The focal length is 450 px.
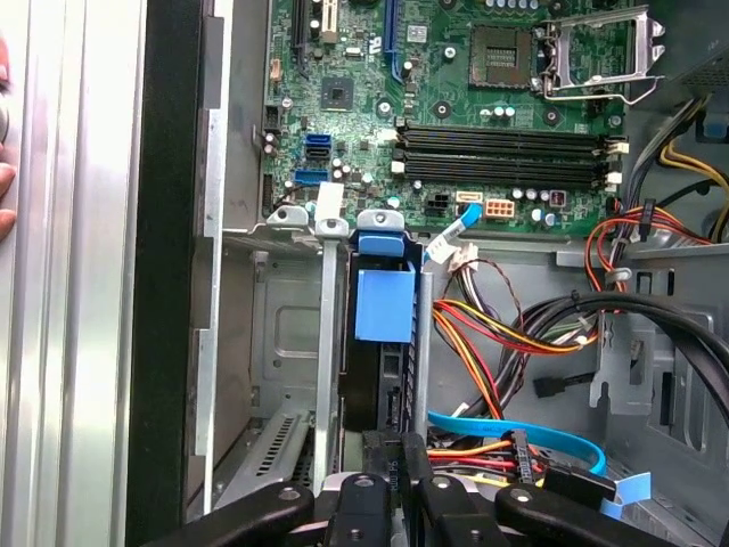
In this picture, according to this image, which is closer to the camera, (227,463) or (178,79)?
(178,79)

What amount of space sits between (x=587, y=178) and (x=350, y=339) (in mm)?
221

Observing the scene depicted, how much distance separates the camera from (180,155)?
15.0cm

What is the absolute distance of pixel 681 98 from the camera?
0.968 ft

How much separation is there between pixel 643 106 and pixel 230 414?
1.111 feet

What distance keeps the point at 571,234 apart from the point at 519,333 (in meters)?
0.10

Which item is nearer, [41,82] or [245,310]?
[245,310]

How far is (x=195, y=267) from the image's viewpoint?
15.5 centimetres

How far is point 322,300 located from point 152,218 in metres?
0.07

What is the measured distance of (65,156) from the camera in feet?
1.06

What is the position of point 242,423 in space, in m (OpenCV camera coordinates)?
(-0.077, 0.090, 0.281)

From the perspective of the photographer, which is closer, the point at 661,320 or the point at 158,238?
the point at 158,238

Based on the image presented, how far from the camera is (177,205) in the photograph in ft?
0.49

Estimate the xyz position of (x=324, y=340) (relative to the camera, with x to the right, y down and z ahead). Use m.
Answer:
(-0.015, 0.023, 0.170)

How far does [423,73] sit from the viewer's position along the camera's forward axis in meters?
0.31

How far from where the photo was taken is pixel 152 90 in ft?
0.49

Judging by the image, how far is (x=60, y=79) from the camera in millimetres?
321
